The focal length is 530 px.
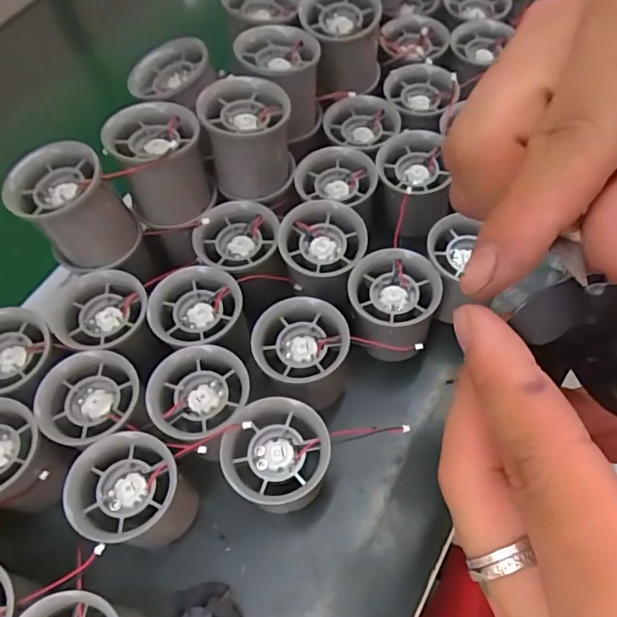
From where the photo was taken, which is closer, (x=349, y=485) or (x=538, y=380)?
(x=538, y=380)

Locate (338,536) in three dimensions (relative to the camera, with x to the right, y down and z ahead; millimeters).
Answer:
(17, 133, 293)

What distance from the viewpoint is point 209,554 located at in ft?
0.97

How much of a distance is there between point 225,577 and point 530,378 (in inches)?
9.46

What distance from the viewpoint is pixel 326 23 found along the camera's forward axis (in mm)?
402

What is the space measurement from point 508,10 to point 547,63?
38.6 centimetres

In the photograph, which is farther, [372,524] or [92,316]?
[92,316]

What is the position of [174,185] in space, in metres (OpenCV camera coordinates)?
(-0.086, -0.078, 0.364)

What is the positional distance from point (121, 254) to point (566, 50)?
0.28m

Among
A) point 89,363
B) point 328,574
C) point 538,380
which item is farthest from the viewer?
point 89,363

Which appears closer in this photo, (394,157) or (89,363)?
(89,363)

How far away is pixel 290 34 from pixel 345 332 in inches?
8.63

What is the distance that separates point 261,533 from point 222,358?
0.10m

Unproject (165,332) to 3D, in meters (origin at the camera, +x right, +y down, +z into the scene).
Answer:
(-0.084, 0.016, 0.323)

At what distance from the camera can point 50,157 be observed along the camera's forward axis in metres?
0.33

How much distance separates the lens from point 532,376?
11.2 cm

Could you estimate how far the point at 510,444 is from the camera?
10.9 cm

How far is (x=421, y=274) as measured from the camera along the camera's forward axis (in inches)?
13.13

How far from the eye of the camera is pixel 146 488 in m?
0.28

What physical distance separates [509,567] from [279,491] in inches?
7.12

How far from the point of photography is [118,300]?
34.6 cm

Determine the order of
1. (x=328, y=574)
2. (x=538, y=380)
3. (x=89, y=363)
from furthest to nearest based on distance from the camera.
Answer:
(x=89, y=363), (x=328, y=574), (x=538, y=380)

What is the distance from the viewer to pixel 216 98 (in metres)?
0.35
